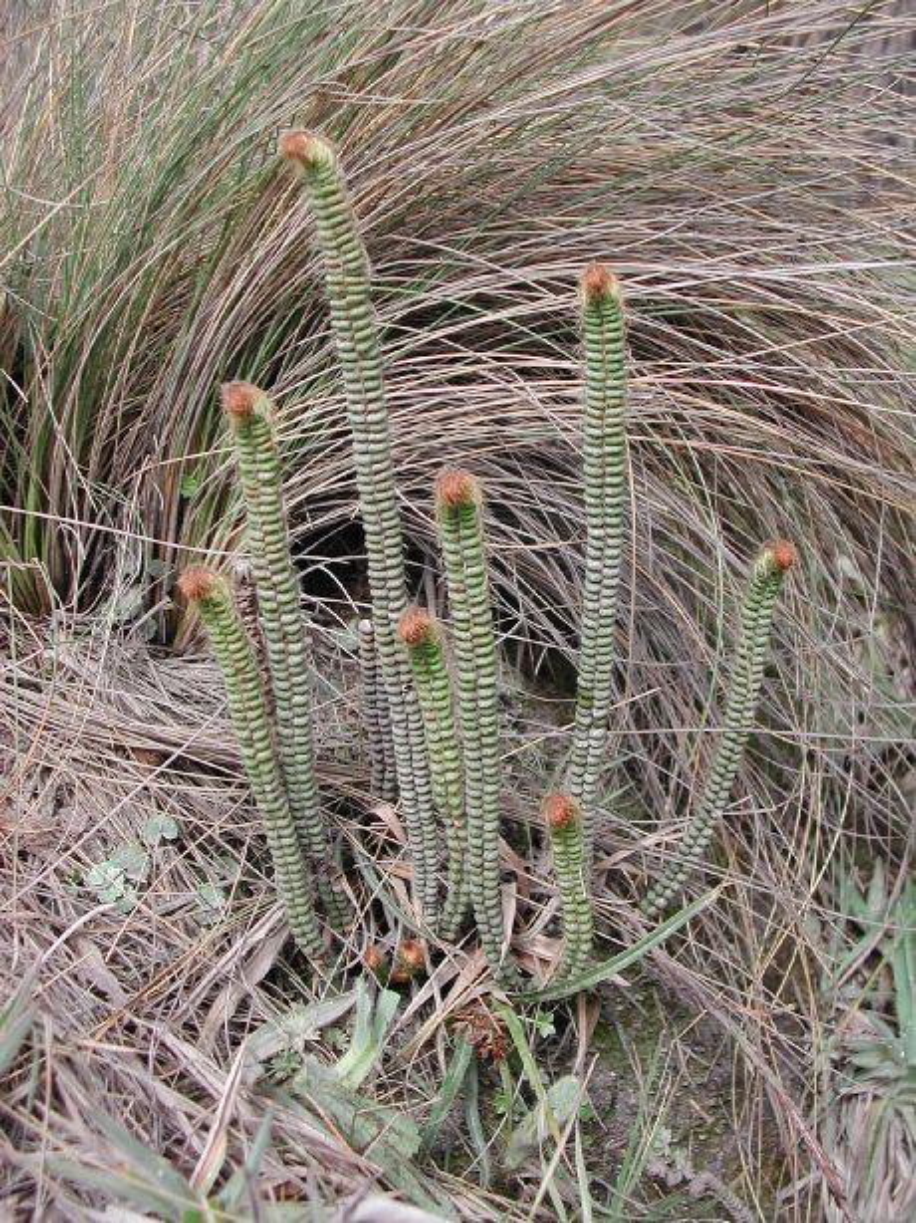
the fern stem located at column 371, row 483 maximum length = 30.0 cm.
